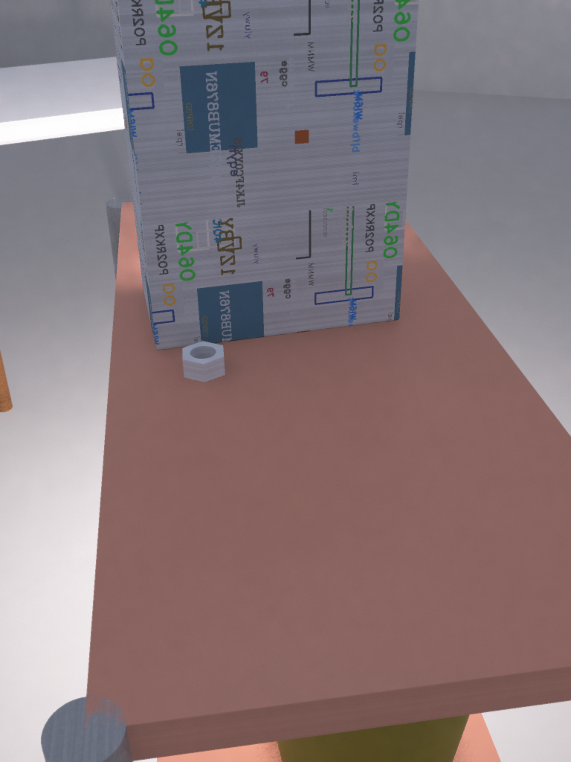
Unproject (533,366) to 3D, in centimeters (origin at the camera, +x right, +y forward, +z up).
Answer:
(43.8, 147.5, 2.6)

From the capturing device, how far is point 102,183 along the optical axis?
7.878 ft

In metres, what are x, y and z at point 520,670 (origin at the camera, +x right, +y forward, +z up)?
(0.058, 0.205, -0.071)

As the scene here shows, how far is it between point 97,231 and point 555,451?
75.70 inches

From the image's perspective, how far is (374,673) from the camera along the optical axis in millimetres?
205

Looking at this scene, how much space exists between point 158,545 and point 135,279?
0.193 meters

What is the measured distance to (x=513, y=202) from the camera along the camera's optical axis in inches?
86.96

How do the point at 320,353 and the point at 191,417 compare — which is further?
the point at 320,353

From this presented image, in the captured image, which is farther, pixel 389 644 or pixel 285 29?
pixel 285 29

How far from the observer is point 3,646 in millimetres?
956

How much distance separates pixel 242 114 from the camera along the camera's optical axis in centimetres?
30.5

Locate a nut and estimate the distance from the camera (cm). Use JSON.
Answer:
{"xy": [203, 362], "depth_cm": 32.0}

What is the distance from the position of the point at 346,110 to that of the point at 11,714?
78.8 cm

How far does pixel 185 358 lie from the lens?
0.323 metres

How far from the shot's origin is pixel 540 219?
6.880ft

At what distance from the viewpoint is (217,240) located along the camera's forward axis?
327mm

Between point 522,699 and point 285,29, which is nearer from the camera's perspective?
point 522,699

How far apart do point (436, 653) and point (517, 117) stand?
3038 mm
